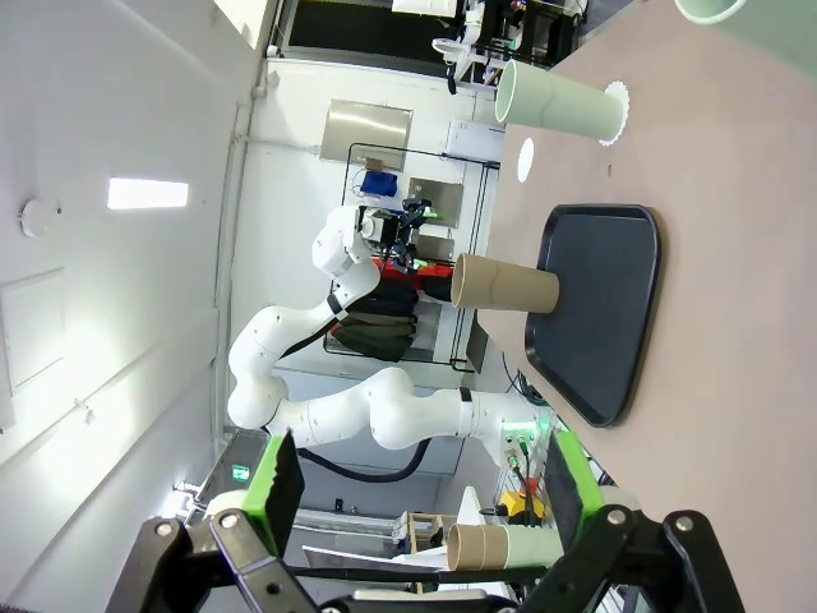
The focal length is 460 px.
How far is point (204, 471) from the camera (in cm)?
437.9
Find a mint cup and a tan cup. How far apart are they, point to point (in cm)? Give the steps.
Mint cup: at (538, 98), depth ≈ 50.5 cm
Tan cup: at (483, 284), depth ≈ 66.8 cm
Difference in the image plane ≈ 22.3 cm
Depth difference = 66.8 − 50.5 = 16.3 cm
Straight-line distance = √(difference in the image plane² + depth difference²) = √(22.3² + 16.3²) = 27.6 cm
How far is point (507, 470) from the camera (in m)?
1.11
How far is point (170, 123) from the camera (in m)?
2.80
